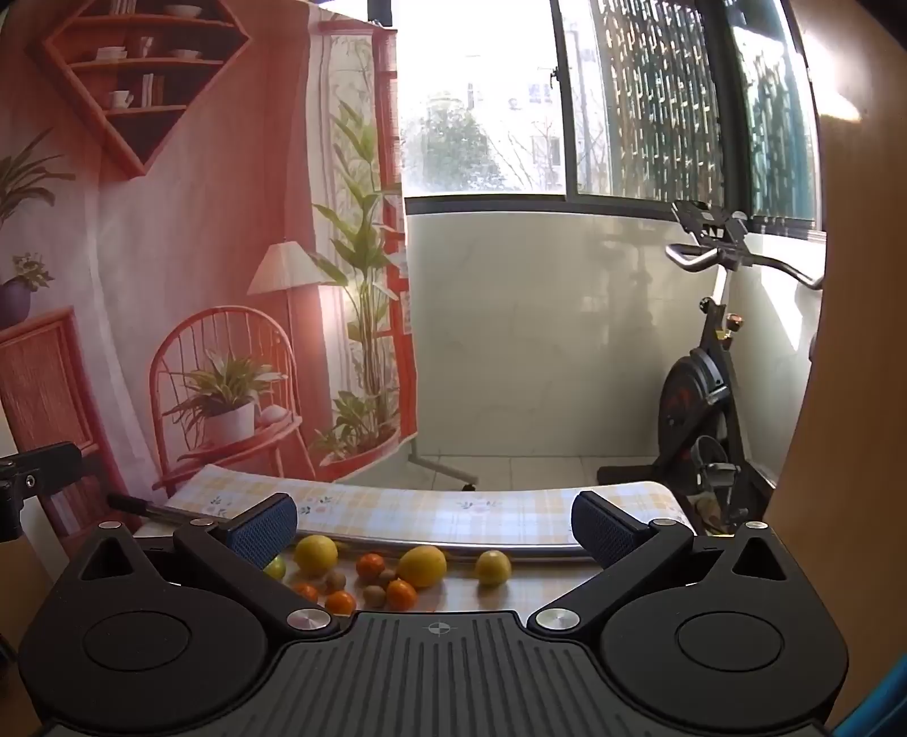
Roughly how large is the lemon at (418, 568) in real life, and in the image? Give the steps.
Physical size ≈ 6.3 cm
Endpoints: (400, 578), (444, 556)
Apparent size = √((444 − 400)² + (578 − 556)²) = 49 px
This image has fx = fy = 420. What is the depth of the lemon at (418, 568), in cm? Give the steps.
Depth = focal length × physical size / apparent size = 420 × 6.3 / 49 = 54.0 cm
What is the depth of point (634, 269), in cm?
144.3
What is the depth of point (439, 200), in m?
1.510
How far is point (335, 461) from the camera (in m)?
1.291
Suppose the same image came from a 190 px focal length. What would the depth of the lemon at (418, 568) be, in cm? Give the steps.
Depth = focal length × physical size / apparent size = 190 × 6.3 / 49 = 24.4 cm
